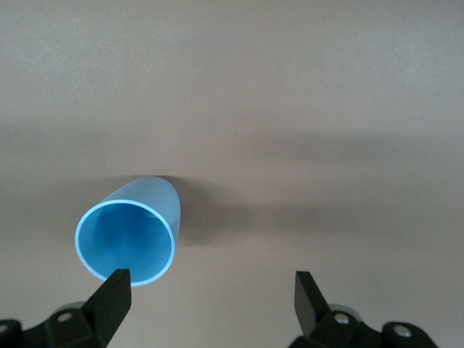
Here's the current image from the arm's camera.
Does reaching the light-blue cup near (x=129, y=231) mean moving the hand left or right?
Left!
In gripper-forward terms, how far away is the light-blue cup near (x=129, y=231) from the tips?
132mm.
